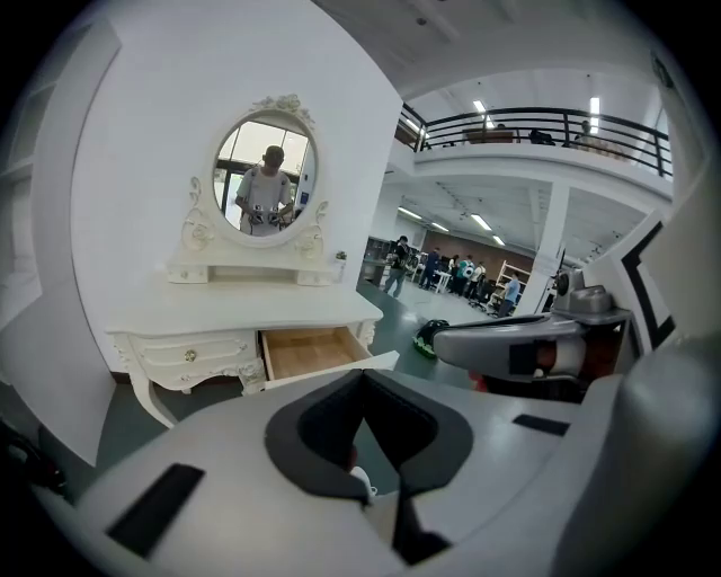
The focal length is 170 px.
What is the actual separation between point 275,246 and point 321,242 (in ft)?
0.768

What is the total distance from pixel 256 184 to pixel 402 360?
1.824 m

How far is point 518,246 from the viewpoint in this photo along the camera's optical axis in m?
4.704

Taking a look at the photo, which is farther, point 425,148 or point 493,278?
point 493,278

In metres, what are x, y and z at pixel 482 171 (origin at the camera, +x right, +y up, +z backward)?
(1.738, 1.690, -1.868)

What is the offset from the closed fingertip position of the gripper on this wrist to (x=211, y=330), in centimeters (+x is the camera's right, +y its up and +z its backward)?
(-41.7, -6.1, -25.5)

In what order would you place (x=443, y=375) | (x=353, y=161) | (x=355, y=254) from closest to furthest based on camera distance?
(x=353, y=161) → (x=355, y=254) → (x=443, y=375)

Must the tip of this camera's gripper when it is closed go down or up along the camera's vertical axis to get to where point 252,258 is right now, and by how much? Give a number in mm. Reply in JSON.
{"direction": "up", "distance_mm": 188}

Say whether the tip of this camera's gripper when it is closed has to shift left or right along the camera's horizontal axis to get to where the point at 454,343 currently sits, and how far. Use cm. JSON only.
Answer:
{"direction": "right", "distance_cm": 5.3}

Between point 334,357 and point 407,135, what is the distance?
13.215ft

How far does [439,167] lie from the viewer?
2.462 meters

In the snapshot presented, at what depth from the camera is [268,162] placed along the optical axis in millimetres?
608

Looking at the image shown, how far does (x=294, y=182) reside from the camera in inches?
27.46

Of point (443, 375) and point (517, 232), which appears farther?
point (517, 232)

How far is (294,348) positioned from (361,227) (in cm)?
76.1

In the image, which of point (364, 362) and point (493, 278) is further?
point (493, 278)

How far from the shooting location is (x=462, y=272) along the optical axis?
17.614 feet

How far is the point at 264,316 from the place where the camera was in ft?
1.579

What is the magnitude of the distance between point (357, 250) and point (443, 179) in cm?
289.9

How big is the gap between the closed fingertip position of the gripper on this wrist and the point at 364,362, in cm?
38.3

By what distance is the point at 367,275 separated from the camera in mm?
4477

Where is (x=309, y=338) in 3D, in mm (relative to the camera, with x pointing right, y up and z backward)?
(-212, -201, -648)

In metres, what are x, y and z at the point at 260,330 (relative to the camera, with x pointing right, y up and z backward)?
(-0.331, -0.138, -0.499)

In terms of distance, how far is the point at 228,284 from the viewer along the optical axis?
0.592 metres

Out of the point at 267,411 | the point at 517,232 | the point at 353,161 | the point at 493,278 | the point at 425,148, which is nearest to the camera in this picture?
the point at 267,411

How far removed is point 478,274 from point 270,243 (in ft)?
20.701

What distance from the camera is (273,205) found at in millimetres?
692
